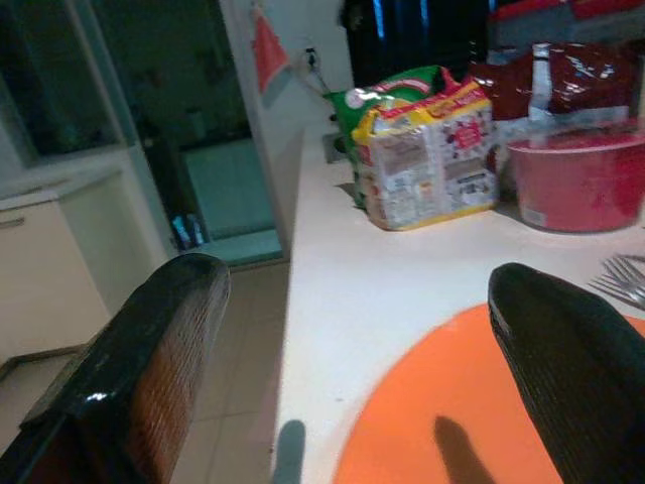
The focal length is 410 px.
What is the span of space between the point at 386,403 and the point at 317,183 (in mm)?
587

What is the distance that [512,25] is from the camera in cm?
49.9

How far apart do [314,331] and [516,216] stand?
268mm

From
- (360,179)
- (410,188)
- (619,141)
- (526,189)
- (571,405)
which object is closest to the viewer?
(571,405)

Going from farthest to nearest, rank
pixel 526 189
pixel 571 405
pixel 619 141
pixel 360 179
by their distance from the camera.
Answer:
pixel 360 179 → pixel 526 189 → pixel 619 141 → pixel 571 405

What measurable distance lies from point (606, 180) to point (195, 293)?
1.262ft

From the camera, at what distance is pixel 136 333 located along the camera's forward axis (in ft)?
0.21

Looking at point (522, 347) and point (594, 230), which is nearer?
point (522, 347)

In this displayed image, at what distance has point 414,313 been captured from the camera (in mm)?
312

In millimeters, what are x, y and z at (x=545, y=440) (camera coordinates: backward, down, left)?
(-76, 37, -41)

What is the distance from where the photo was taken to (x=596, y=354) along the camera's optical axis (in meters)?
0.06

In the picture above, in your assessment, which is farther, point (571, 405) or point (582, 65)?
point (582, 65)

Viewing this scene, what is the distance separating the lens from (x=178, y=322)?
7.1 centimetres

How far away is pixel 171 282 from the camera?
7.9cm

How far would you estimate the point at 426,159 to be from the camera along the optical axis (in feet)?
1.46

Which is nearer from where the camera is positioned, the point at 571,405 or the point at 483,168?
the point at 571,405

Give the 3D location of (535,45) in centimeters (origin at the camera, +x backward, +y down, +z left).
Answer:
(-42.4, -20.3, -21.7)

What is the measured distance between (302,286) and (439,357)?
183mm

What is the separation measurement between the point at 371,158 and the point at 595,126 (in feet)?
0.77

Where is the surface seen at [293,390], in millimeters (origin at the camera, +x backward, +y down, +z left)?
(-259, 94, 21)

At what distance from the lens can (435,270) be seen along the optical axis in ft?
1.22

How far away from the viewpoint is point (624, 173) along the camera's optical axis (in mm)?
347

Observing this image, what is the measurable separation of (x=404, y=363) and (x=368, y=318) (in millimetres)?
87
